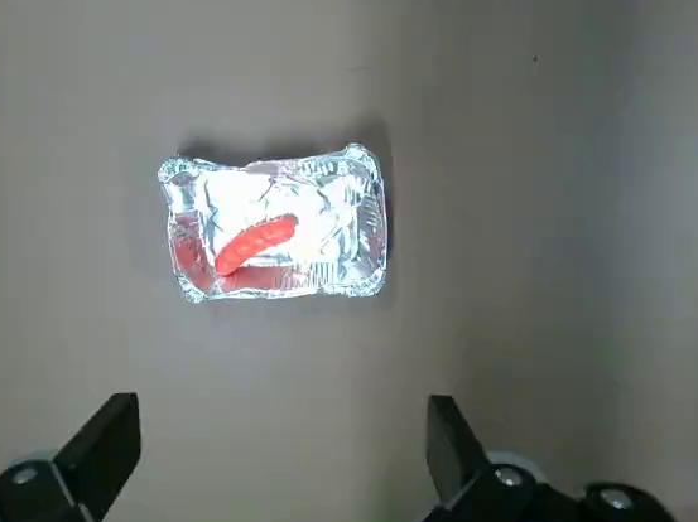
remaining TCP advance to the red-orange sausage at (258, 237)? 37.9 centimetres
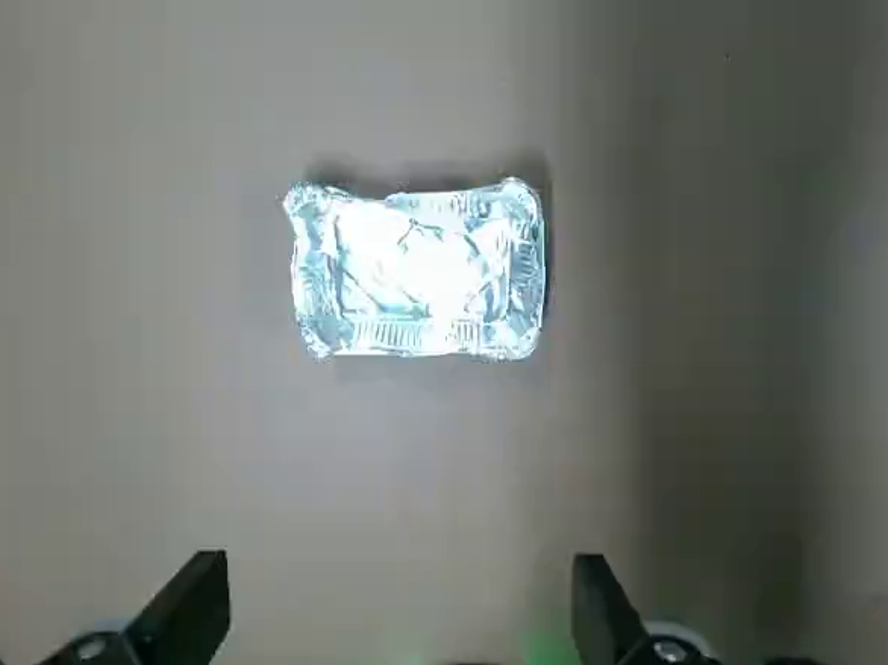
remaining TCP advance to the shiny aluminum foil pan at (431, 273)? 40.9 centimetres
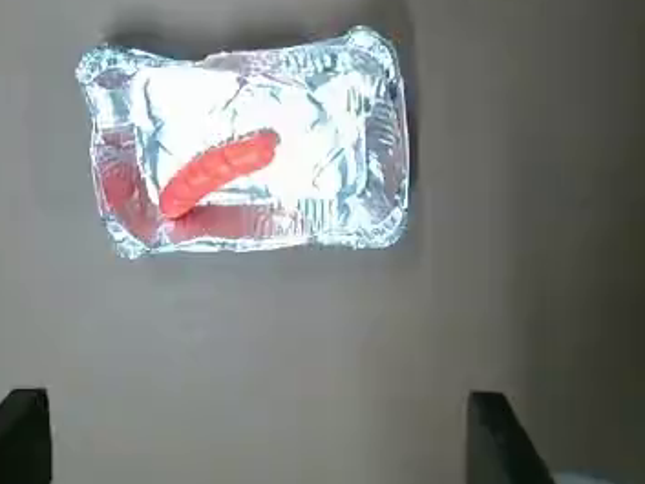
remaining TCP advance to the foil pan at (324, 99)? 37.4 centimetres
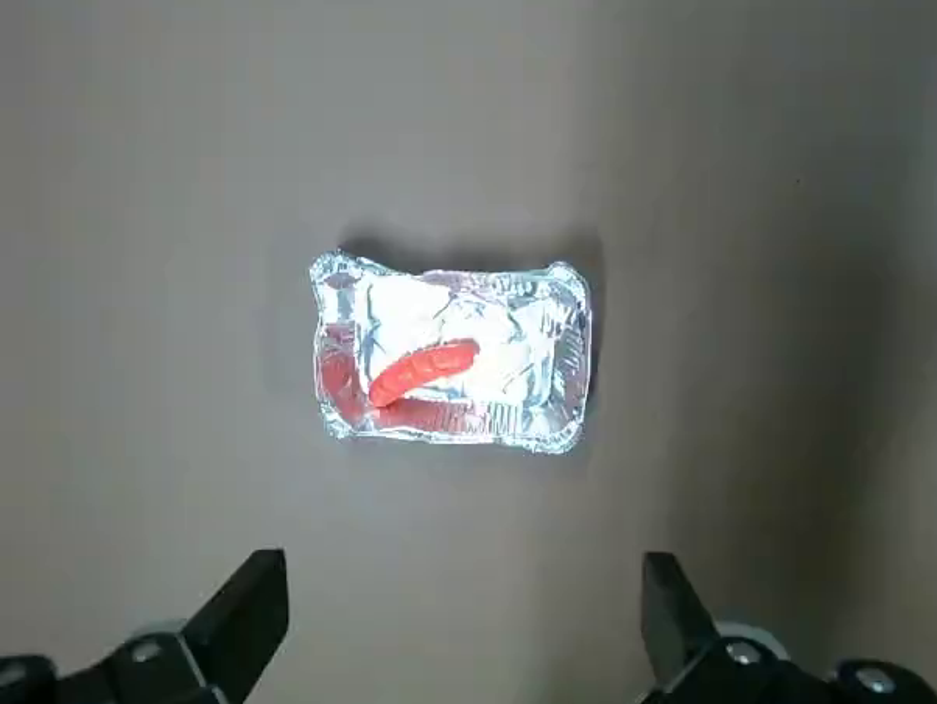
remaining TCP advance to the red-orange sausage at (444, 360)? 36.5 centimetres
